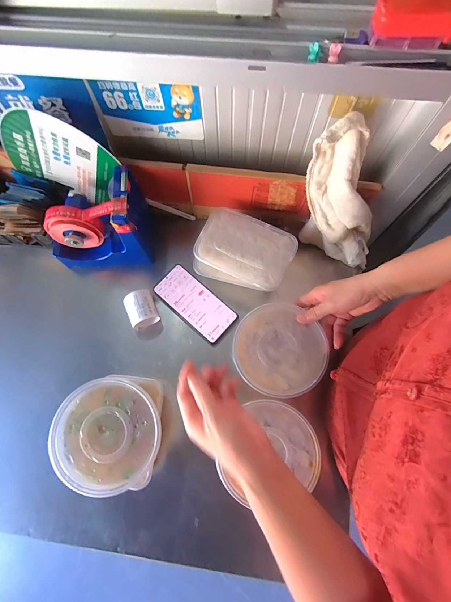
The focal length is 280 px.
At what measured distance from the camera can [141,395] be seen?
37.4 centimetres

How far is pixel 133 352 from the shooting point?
1.638 feet

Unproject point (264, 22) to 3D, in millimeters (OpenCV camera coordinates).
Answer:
(42, -297, 322)

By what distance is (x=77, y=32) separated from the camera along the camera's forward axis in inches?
12.71

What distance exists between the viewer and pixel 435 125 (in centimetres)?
35.0

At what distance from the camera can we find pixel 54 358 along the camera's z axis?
1.682ft

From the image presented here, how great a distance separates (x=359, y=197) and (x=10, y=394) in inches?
26.61

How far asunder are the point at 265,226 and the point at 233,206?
74mm

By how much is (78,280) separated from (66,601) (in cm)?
146.4

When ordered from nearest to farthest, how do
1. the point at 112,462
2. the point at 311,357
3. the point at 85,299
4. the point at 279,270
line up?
1. the point at 112,462
2. the point at 311,357
3. the point at 279,270
4. the point at 85,299

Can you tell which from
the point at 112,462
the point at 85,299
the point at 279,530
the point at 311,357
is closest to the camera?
the point at 279,530

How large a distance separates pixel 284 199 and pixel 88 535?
0.634 meters

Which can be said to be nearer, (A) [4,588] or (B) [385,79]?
(B) [385,79]

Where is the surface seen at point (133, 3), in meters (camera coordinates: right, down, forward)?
(-0.098, -0.314, 0.316)

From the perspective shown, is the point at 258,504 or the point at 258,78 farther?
the point at 258,78

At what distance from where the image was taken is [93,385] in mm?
385

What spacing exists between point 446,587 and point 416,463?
2.67 inches

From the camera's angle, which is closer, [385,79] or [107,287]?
[385,79]

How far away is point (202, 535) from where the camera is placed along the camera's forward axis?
42.0 centimetres

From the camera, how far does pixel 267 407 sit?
42.1 cm

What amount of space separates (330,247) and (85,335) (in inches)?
18.85

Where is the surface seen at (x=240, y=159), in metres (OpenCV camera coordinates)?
(0.024, -0.232, 0.481)

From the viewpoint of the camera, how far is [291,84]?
33.1cm
